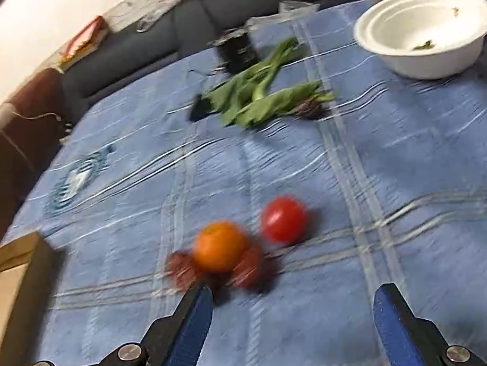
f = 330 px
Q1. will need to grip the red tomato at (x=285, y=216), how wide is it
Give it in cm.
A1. 3.0 cm

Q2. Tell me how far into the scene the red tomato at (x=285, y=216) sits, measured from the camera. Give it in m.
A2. I'd estimate 0.208 m.

